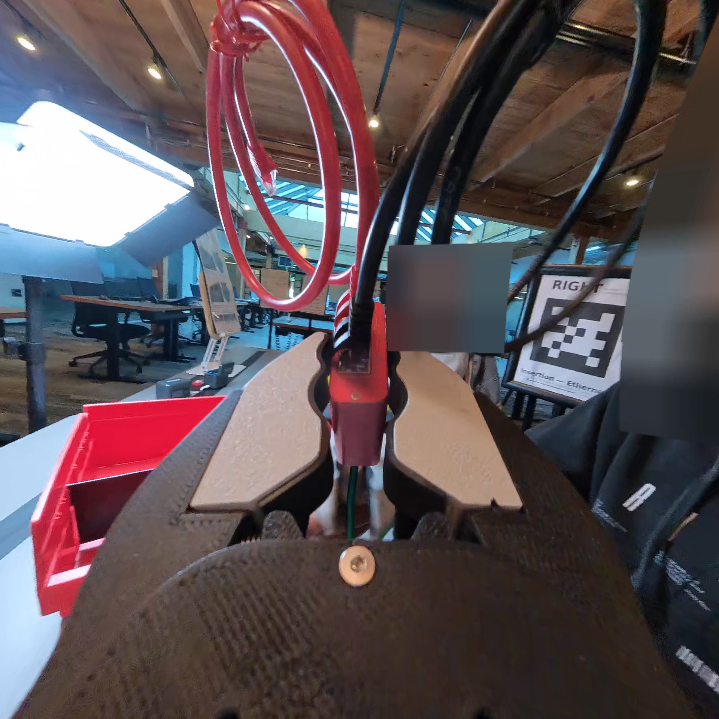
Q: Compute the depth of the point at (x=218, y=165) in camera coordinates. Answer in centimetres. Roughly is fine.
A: 16 cm.
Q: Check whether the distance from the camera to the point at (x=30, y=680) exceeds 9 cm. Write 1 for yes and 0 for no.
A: 1
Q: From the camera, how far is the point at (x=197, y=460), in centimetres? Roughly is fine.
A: 7 cm.
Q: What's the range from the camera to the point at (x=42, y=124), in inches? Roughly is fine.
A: 14 in.
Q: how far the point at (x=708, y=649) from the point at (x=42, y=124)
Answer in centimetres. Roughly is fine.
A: 82 cm.
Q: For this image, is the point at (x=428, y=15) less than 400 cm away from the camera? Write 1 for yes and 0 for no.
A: 1
